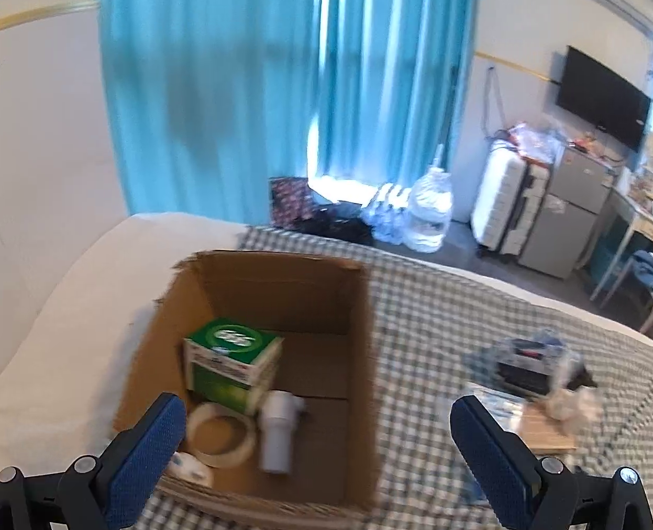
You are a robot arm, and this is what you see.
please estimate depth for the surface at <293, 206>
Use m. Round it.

1.67 m.

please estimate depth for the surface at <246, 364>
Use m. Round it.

0.31 m.

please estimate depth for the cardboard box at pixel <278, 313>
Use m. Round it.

0.42 m.

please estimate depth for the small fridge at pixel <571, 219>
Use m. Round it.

1.38 m.

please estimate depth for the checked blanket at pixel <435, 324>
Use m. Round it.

0.48 m.

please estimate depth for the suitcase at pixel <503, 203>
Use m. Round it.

1.50 m.

